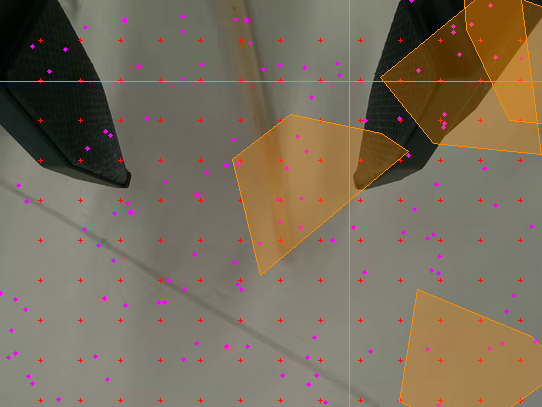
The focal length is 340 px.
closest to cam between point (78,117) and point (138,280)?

Point (78,117)

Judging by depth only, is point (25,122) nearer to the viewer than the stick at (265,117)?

Yes

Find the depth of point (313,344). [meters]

0.137 meters

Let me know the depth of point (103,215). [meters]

0.149 meters

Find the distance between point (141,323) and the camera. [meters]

0.157 meters

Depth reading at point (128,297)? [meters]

0.156 meters

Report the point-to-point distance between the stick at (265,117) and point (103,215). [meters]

0.086 meters

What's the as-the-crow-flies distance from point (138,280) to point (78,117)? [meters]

0.096 meters

